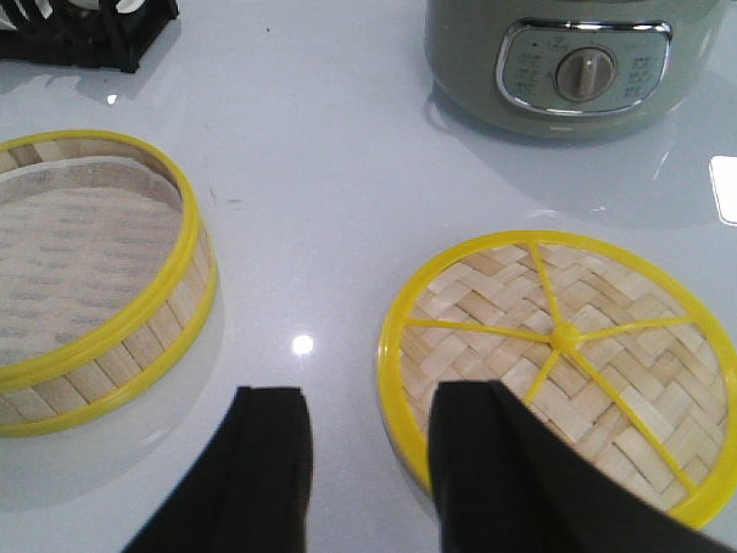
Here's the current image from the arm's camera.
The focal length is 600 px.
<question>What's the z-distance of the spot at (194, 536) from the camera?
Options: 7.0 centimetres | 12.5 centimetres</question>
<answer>7.0 centimetres</answer>
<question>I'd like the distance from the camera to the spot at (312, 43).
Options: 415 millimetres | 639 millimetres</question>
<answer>639 millimetres</answer>
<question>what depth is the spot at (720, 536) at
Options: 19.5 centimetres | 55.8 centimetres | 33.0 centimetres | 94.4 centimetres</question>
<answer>33.0 centimetres</answer>
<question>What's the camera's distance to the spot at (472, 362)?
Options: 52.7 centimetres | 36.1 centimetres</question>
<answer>36.1 centimetres</answer>
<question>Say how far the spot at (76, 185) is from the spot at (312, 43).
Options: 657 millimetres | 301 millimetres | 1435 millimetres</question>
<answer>301 millimetres</answer>
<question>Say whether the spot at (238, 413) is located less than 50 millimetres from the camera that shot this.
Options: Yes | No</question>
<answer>No</answer>
